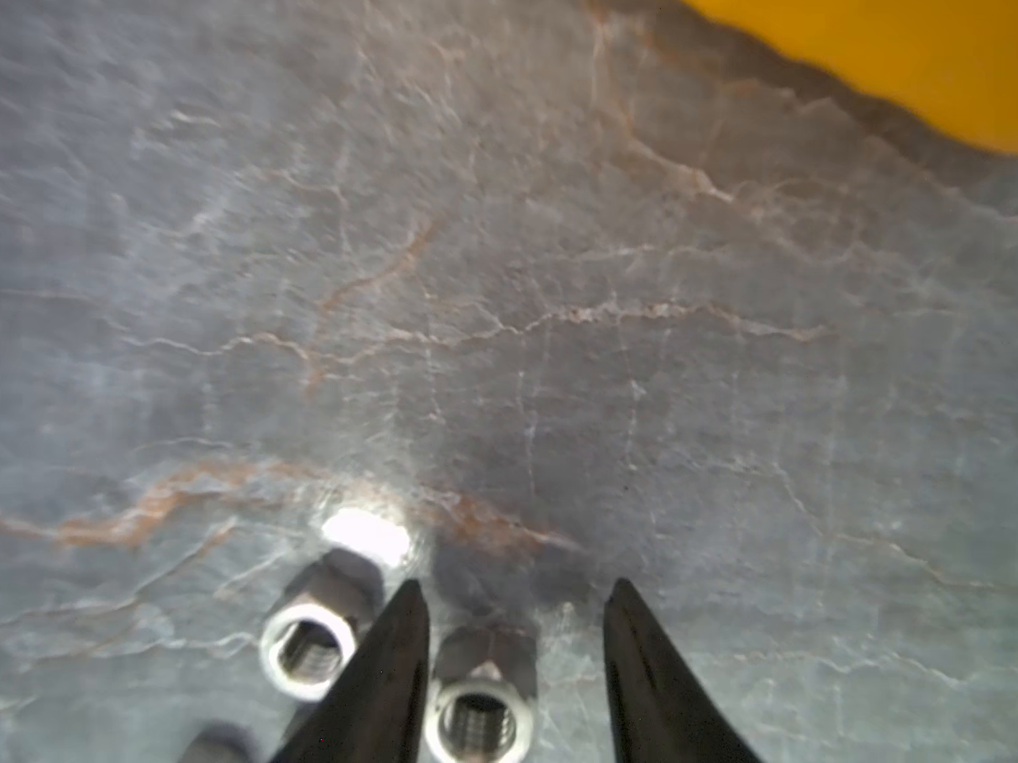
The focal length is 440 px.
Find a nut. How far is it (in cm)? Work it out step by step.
Location: (479, 717)
Edge pixels: (435, 692), (535, 700)
Size in pixels = √((535 - 435)² + (700 - 692)²) = 100 px
True size ≈ 2.2 cm
Depth = focal length · true size / size in pixels = 440 · 2.2 / 100 = 9.7 cm
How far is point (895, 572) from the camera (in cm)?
10.1
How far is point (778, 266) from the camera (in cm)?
9.2
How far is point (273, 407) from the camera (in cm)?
9.7
